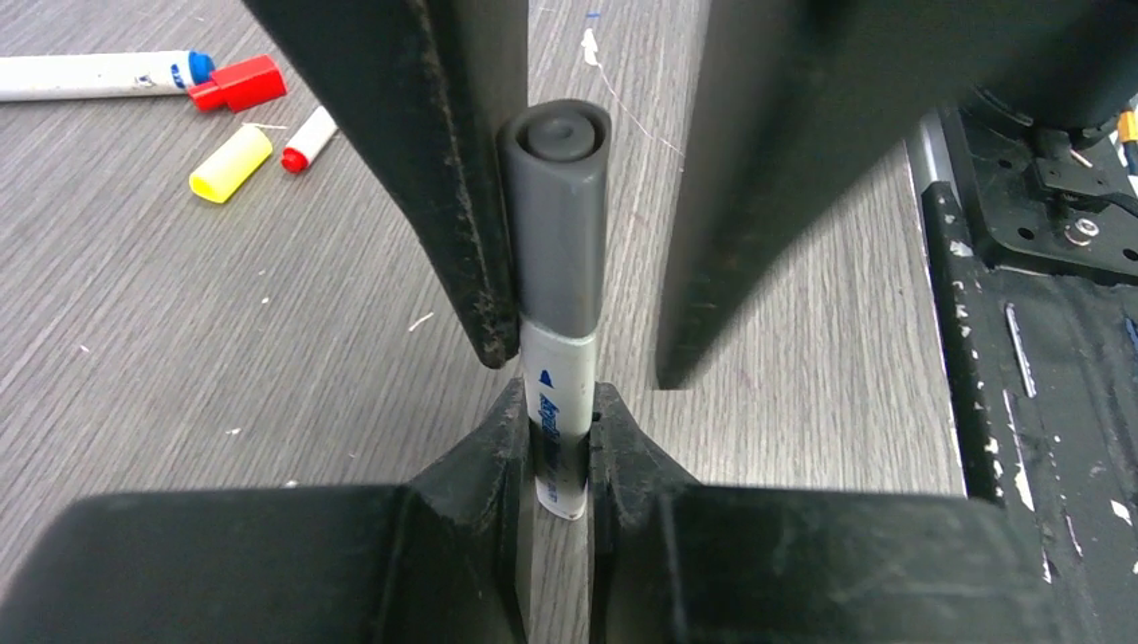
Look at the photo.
Query: Edge to edge, how wide is the grey pen cap at 554,137?
Result: roughly 0.011 m
Query: How long is the red cap at 243,86, as best you can tell?
Result: roughly 0.034 m
Query: How long would a straight line from the grey pen cap at 554,137 to the red cap at 243,86 be?
Result: roughly 0.220 m
Query: Which is further off, the red cap at 243,86 or the grey pen cap at 554,137?
Result: the red cap
